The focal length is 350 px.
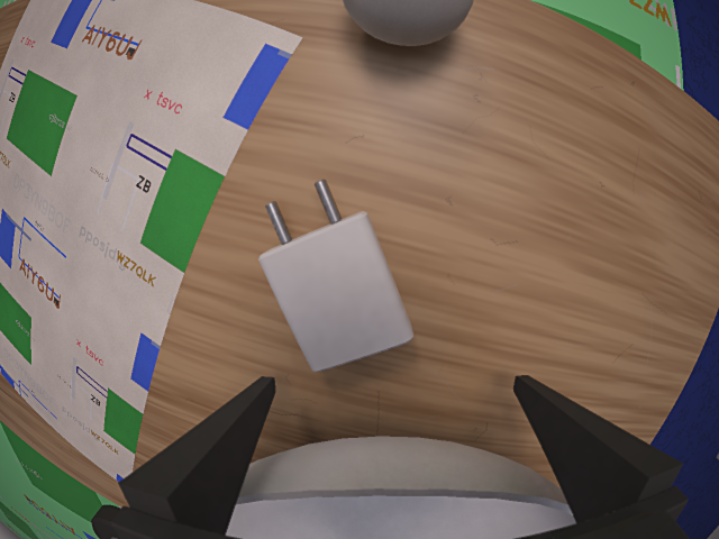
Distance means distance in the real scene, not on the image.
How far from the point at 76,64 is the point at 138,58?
0.153ft

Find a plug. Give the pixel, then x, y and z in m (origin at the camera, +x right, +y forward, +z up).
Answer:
(336, 288), at (-0.008, 0.114, -0.006)

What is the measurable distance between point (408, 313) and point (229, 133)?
0.098m

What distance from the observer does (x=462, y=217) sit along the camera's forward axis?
12.1 cm

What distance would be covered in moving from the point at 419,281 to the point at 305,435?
90mm

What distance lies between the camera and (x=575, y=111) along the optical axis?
0.108m

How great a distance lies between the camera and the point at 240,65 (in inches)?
4.37

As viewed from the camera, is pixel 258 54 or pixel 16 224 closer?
pixel 258 54

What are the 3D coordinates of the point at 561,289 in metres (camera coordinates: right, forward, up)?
(0.083, 0.125, -0.008)

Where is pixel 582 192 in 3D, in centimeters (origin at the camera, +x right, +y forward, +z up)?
(8.9, 11.5, 3.1)

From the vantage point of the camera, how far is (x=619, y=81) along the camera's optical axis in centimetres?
10.2

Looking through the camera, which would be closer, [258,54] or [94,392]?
[258,54]

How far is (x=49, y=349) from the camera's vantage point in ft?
0.497

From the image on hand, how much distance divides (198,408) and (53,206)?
132mm

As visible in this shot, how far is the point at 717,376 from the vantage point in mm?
1100

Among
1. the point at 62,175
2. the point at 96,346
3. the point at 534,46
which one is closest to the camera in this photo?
the point at 534,46

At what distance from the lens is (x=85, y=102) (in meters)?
0.116

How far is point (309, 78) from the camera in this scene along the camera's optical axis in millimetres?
112
